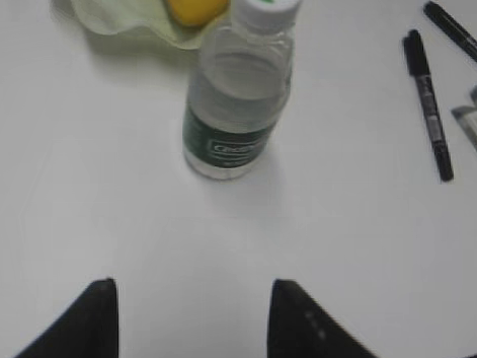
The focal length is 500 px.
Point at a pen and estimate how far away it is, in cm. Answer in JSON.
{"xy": [412, 44], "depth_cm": 42.3}
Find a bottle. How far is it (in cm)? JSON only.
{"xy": [239, 84], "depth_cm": 26.5}
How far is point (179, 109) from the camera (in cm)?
39.2
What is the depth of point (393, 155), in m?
0.389
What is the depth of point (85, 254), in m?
0.341
